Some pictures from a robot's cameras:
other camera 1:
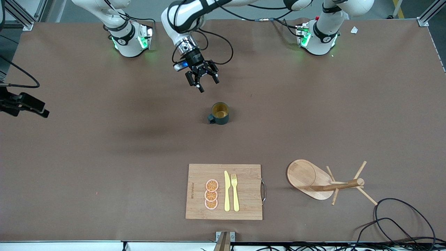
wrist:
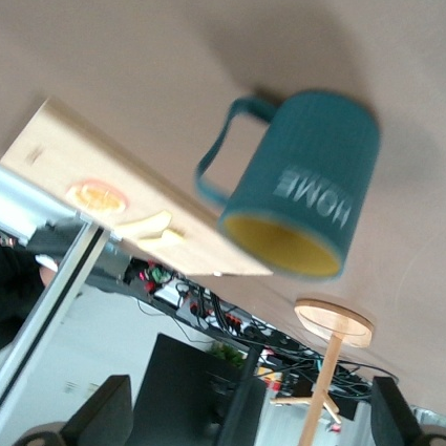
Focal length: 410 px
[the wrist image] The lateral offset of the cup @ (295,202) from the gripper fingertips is 2.0 centimetres right.
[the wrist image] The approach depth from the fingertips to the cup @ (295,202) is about 5.6 centimetres.
